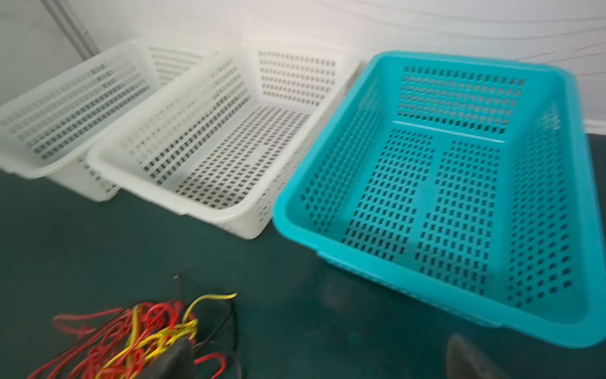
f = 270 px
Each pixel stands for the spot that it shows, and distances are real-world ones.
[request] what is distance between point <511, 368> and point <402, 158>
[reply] 278 mm
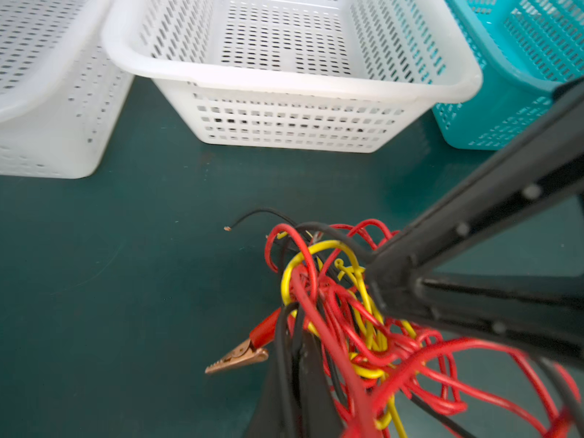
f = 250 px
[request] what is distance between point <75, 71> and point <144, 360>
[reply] 187 mm
